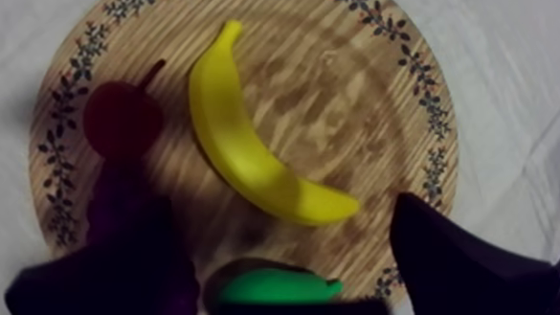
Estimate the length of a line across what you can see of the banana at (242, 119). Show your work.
Real size ≈ 13.2 cm
Endpoints: (201, 57), (314, 226)
Size in pixels = √((314 − 201)² + (226 − 57)²) = 203 px
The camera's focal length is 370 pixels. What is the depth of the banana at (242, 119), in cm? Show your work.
Depth = focal length × real size / size in pixels = 370 × 13.2 / 203 = 24.1 cm
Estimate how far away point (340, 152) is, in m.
0.267
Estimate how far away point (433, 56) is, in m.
0.270
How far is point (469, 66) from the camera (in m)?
0.293
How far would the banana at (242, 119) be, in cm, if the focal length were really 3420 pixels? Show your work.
Depth = focal length × real size / size in pixels = 3420 × 13.2 / 203 = 222.4 cm
